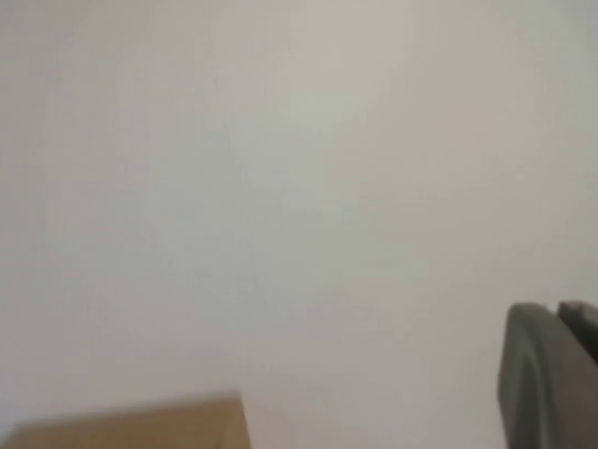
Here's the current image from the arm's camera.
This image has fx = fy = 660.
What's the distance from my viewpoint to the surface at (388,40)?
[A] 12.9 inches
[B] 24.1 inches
[B]
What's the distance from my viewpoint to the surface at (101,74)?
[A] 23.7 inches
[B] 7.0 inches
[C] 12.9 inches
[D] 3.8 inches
[A]
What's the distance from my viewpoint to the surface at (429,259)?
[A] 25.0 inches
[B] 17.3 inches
[A]
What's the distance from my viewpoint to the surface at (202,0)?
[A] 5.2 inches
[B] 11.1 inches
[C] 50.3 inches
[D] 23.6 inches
[D]
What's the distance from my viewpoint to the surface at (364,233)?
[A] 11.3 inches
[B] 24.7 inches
[B]
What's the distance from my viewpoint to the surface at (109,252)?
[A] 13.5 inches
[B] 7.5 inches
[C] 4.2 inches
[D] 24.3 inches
[D]
